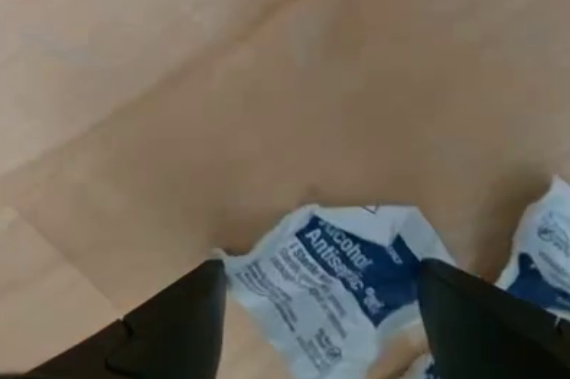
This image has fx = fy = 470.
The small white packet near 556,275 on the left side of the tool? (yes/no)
no
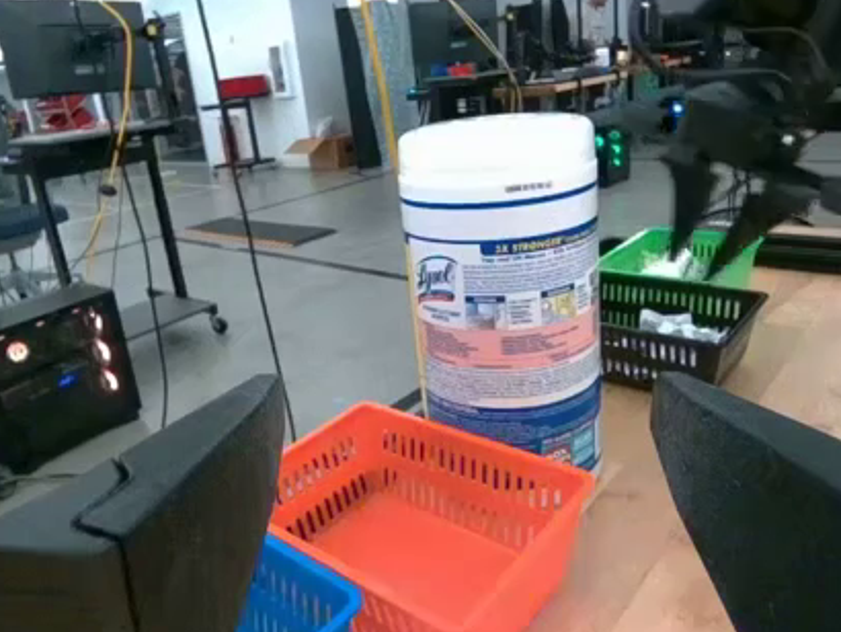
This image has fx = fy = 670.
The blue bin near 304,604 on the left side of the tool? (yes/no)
yes
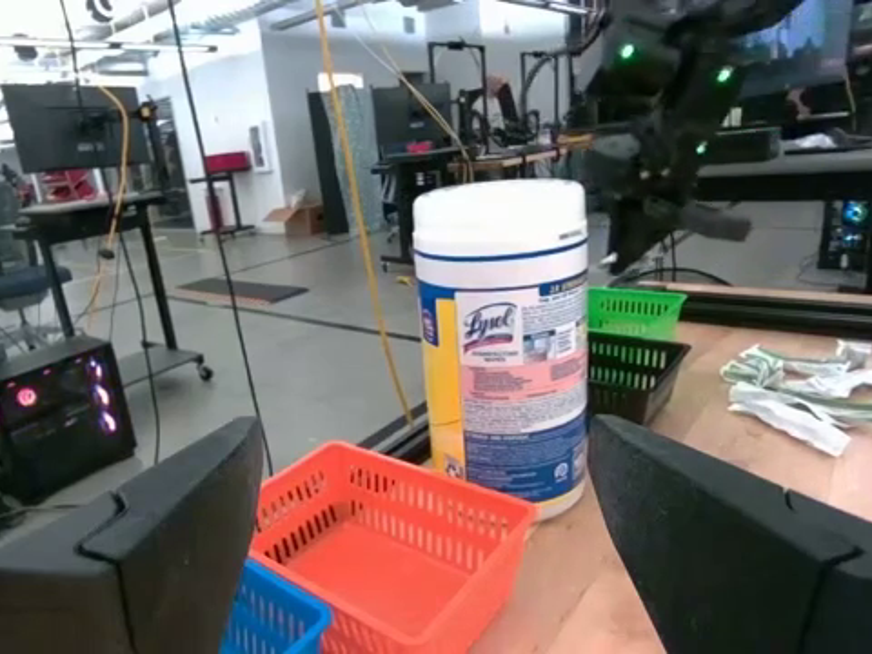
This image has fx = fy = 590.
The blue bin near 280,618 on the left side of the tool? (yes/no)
yes
